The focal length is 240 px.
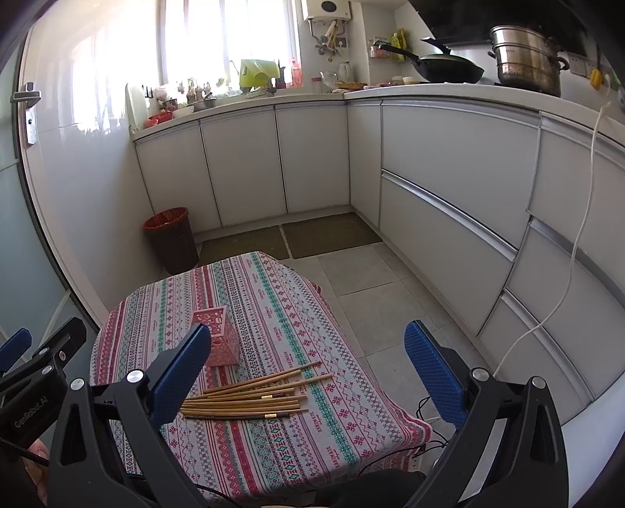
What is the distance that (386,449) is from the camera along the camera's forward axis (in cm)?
28.3

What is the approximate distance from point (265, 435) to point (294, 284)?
1.287 feet

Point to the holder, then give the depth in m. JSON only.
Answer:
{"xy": [221, 336], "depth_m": 0.385}

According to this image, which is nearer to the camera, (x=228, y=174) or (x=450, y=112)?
(x=450, y=112)

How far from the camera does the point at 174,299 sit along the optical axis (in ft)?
1.990

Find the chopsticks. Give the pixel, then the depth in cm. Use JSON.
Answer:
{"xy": [254, 399], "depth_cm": 37.2}

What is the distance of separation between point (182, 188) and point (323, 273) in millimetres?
903

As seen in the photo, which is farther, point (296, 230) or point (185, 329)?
point (296, 230)

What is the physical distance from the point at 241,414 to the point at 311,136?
128.5 cm

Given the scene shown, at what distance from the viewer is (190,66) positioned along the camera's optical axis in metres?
1.218

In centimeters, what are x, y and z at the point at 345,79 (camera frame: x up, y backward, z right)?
(127.1, -135.0, 26.7)

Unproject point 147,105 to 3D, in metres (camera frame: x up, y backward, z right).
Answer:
(0.972, -1.041, -1.030)

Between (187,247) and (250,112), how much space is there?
0.779 meters

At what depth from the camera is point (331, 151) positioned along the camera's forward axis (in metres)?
1.279

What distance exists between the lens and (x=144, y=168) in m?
1.048

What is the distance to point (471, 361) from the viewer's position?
612 millimetres

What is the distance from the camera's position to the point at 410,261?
0.998m

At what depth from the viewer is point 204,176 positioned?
1.183 metres

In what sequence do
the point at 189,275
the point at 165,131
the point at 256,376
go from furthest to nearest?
the point at 165,131, the point at 189,275, the point at 256,376
